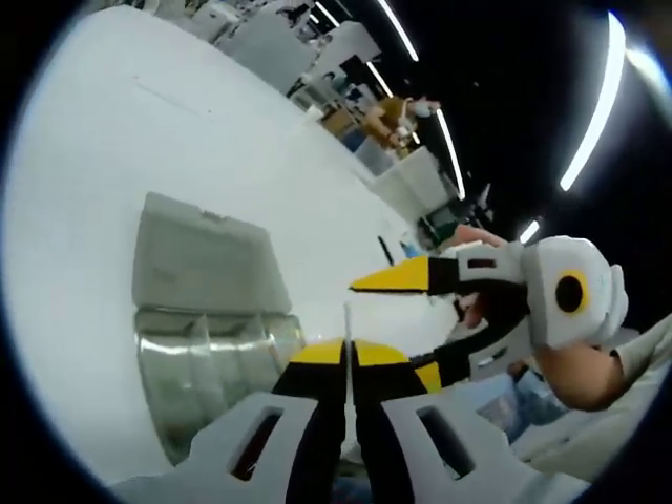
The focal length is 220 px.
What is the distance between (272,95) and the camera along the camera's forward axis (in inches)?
28.54

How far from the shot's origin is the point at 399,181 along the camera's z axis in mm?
1203

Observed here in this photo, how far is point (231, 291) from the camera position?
0.203 meters

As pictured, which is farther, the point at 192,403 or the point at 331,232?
the point at 331,232

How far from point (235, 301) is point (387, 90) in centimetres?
499.0

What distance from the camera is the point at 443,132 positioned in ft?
13.253

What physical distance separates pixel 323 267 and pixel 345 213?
0.916 feet

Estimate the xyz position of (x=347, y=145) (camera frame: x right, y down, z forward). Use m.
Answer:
(0.006, -0.705, 1.489)

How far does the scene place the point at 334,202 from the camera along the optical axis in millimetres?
622

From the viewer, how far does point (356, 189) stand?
91.6 centimetres

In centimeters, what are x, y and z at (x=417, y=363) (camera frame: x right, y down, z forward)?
(4.2, 7.1, 11.3)

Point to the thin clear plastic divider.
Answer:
[347,320]

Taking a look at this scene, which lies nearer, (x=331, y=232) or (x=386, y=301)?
(x=331, y=232)

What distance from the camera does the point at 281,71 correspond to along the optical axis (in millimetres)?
901

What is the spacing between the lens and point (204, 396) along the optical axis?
130 millimetres

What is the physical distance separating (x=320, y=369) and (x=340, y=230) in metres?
0.483

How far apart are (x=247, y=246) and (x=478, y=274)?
0.247 meters

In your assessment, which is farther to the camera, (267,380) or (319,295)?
(319,295)
